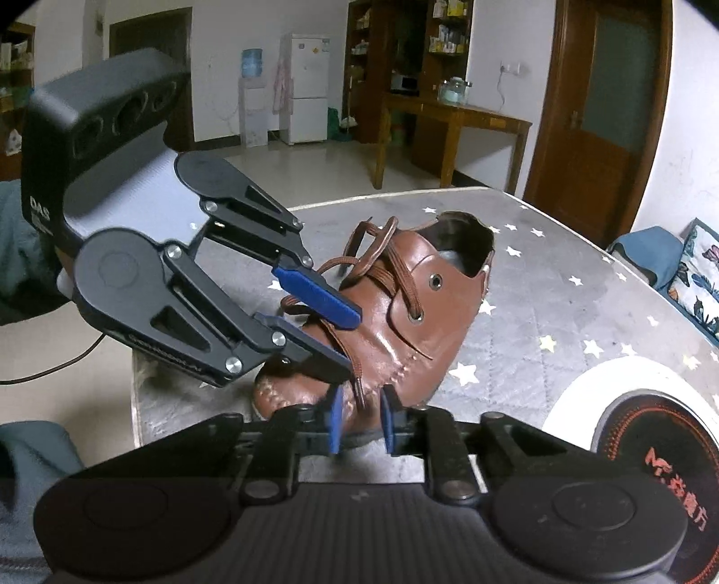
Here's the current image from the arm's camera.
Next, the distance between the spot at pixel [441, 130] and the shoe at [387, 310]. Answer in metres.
3.01m.
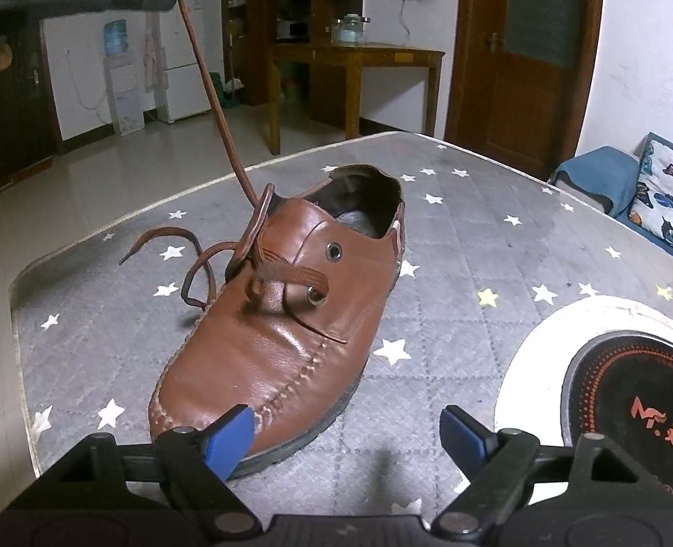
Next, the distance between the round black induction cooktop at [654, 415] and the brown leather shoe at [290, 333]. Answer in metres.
0.28m.
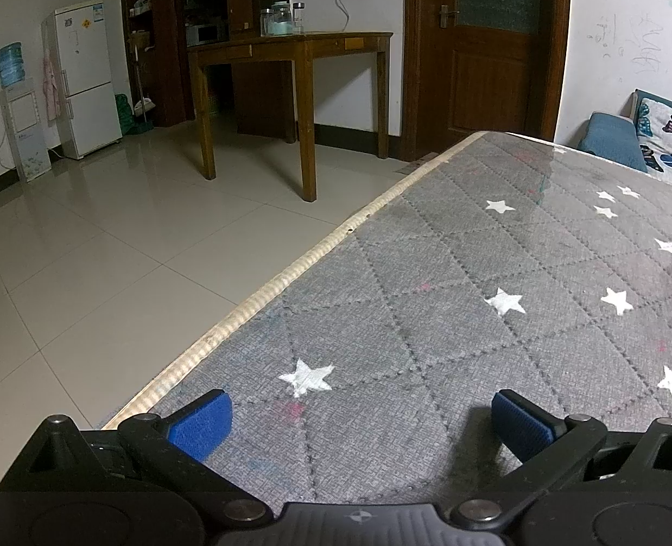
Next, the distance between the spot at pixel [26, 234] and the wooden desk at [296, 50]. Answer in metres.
1.79m.
